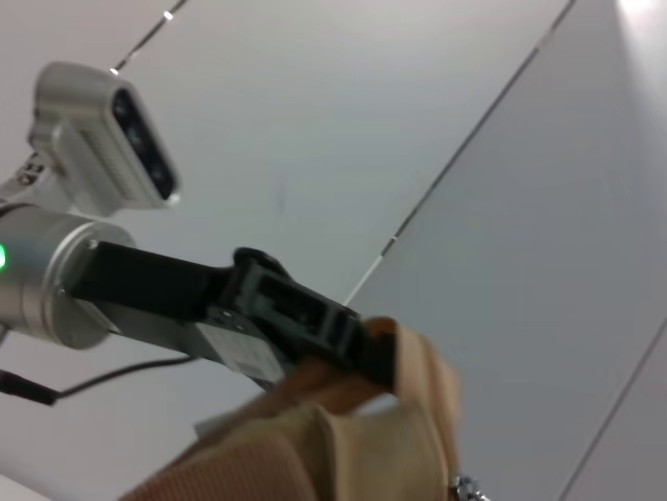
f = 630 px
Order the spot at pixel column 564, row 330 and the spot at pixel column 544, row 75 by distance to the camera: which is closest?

Pretty sure it's the spot at pixel column 564, row 330.

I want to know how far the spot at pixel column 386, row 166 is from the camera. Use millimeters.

823 mm or so.

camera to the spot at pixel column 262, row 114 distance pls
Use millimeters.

It's 737 mm away.

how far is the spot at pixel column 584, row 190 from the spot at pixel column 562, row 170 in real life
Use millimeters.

Approximately 44 mm.

